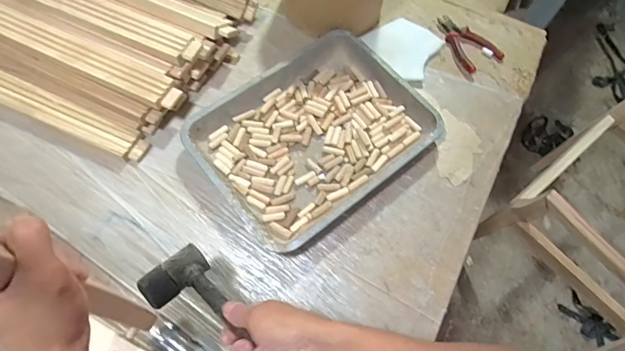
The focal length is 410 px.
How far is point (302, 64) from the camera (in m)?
0.70
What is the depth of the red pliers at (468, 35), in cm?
84.4
